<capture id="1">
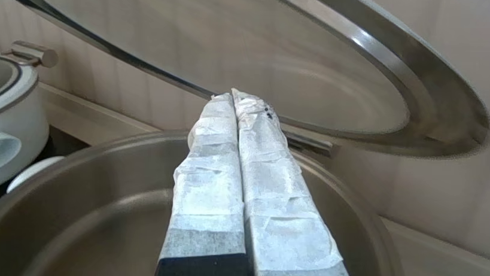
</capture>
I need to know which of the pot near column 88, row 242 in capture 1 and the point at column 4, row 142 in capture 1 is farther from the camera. point at column 4, row 142 in capture 1
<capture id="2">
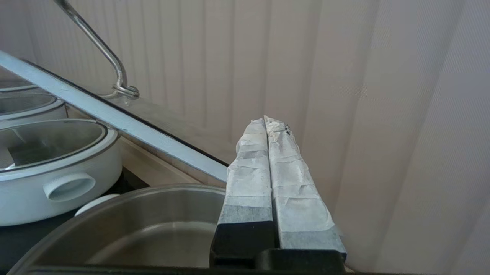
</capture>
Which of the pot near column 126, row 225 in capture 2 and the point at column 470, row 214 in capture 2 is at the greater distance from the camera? pot near column 126, row 225 in capture 2
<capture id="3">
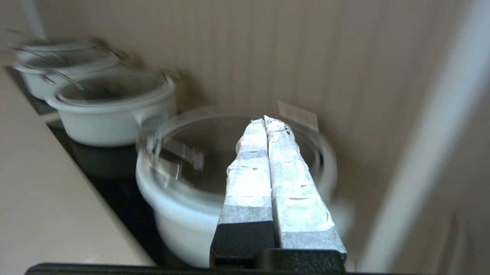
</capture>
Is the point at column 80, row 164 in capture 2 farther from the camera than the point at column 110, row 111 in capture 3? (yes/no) No
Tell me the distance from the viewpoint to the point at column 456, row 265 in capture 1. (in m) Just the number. 0.399
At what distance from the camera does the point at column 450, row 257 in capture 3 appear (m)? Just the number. 0.392
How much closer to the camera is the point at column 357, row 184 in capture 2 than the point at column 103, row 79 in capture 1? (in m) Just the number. 0.313
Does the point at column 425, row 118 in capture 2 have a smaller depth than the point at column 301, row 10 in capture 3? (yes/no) Yes
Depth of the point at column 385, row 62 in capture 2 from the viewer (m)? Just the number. 0.271
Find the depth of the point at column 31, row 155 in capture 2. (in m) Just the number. 0.612
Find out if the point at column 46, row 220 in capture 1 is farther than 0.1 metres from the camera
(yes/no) Yes
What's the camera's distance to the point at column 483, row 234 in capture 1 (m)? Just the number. 0.388
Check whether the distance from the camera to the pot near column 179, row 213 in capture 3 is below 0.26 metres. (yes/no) No
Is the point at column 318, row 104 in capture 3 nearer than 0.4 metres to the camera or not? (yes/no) No
